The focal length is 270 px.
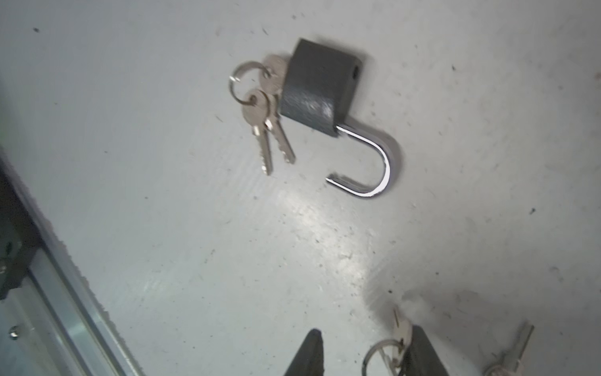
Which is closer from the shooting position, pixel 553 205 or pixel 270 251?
pixel 553 205

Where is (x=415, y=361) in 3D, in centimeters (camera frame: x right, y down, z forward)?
(3.5, 5.0, 7.3)

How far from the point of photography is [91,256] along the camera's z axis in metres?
0.214

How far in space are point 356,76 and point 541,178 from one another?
0.261 ft

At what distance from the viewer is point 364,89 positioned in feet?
0.369

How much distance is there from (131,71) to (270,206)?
4.95 inches

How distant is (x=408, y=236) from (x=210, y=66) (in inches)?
5.22

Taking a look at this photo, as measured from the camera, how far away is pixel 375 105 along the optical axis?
11.0 cm

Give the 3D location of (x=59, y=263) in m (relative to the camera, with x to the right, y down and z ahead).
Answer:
(-0.169, 0.052, 0.232)

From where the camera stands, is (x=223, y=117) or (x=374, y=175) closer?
(x=374, y=175)

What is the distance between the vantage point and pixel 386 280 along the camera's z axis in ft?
0.356

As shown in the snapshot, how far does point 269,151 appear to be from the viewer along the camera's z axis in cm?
13.9

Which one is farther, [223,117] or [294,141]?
[223,117]

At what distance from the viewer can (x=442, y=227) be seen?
0.097 m

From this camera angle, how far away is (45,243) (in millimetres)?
240

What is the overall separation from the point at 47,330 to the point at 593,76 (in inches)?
13.99

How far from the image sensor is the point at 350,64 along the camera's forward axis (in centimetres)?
10.6

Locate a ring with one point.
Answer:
[385,358]
